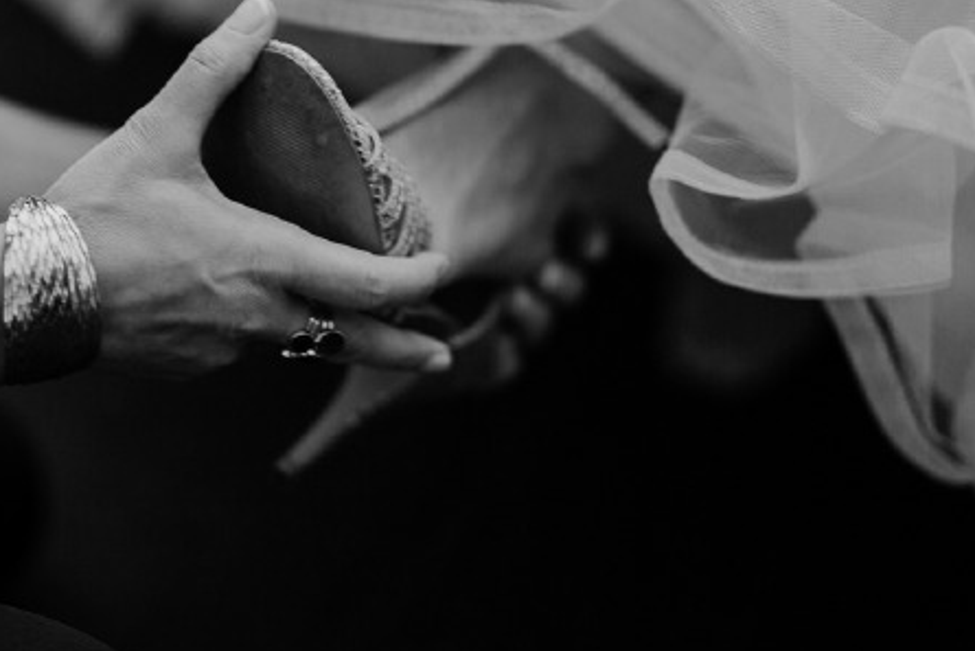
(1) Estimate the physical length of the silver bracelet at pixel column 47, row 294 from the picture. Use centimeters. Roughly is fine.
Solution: At full length, the silver bracelet at pixel column 47, row 294 measures close to 6 cm.
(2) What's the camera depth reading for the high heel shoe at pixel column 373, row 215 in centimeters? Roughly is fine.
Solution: The high heel shoe at pixel column 373, row 215 appears at a camera distance of 86 cm.
